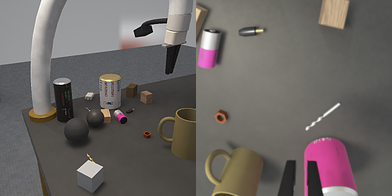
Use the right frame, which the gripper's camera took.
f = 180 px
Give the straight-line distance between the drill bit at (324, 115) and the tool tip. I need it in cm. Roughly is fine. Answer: 15
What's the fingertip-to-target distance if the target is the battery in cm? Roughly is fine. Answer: 18
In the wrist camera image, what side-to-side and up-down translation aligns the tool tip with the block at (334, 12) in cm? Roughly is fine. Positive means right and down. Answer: +3, -10
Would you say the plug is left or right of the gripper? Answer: left
